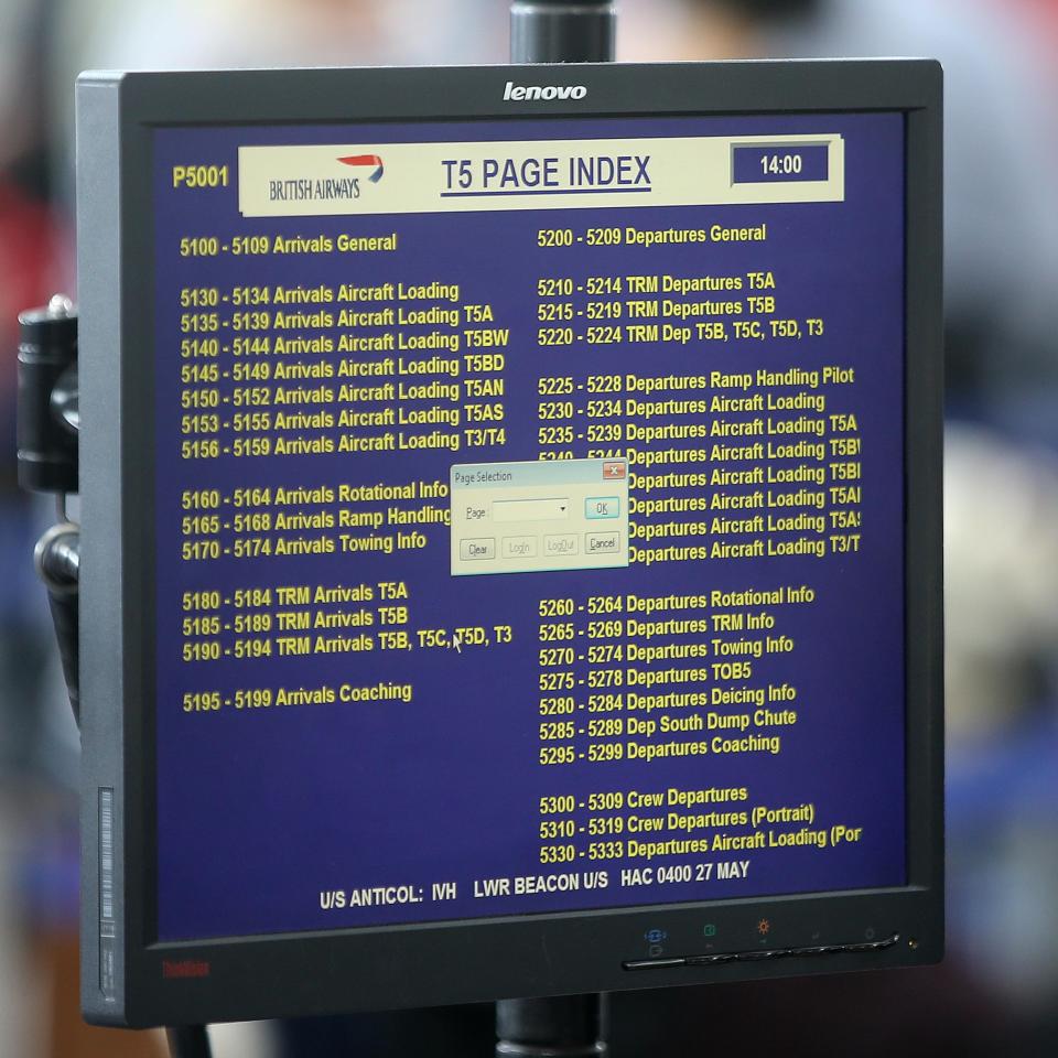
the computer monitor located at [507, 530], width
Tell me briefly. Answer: Somewhere near 0.356 m.
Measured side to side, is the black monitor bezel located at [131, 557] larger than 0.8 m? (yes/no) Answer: no
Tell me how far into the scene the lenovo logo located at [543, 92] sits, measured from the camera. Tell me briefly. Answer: Looks like 1.030 m.
